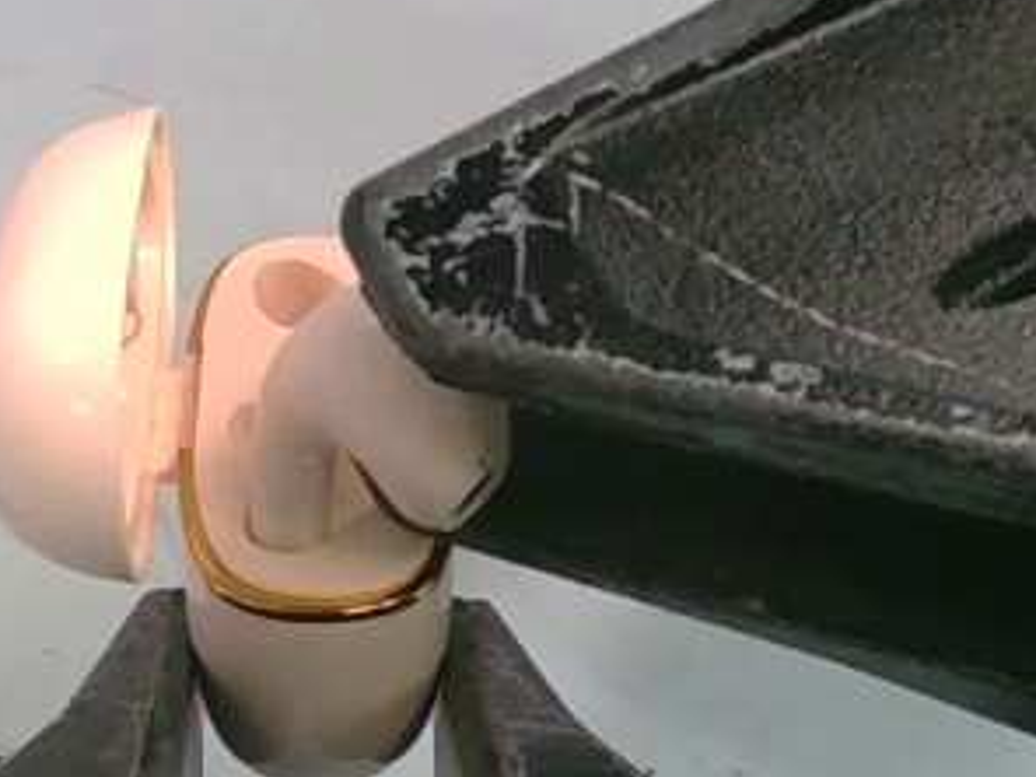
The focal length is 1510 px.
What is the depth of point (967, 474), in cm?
8.6
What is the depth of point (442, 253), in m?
0.093
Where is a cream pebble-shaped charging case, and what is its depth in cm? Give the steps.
Pixel: (292, 432)
Edge pixels: (3, 215), (441, 653)
Span in the image = sqrt((441 - 3)^2 + (653 - 215)^2) = 619 px
True span: about 4.9 cm
Depth = focal length * true span / span in the image = 1510 * 4.9 / 619 = 12.0 cm
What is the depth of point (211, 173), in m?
0.529
